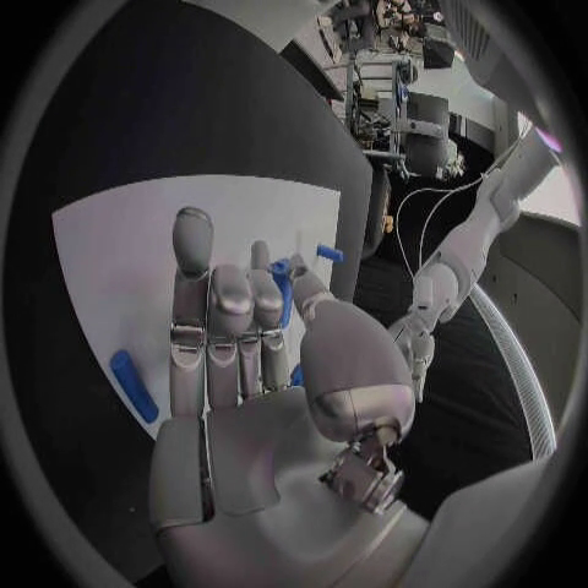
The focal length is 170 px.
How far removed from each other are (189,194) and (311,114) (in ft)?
0.63

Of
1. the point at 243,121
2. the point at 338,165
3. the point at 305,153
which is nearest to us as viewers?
the point at 243,121

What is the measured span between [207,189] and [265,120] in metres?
0.08

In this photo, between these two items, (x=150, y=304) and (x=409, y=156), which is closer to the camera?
(x=150, y=304)

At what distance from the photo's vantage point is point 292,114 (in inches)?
5.92

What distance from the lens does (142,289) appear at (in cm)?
8.4

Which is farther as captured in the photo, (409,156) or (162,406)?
(409,156)

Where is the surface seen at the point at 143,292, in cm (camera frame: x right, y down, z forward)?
(-9.7, -0.1, 8.5)

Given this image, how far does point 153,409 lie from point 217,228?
127mm

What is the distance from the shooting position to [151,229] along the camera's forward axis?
0.264 ft

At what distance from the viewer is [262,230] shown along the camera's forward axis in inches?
6.42

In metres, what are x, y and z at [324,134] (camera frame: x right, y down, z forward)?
(0.056, -0.204, 0.213)

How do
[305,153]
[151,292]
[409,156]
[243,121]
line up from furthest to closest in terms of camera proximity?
[409,156] → [305,153] → [243,121] → [151,292]

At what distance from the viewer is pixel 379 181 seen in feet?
3.75

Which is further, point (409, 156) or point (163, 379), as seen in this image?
point (409, 156)

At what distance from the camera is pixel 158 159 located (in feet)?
0.23

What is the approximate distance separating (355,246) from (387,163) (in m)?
1.12

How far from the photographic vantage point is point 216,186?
4.37 inches

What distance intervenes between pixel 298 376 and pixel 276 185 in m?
0.28

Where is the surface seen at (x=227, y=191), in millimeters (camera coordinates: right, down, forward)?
(-50, -67, 120)

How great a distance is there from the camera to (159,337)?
10.0 centimetres

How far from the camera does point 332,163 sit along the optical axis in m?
0.26

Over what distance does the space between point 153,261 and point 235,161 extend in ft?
0.30
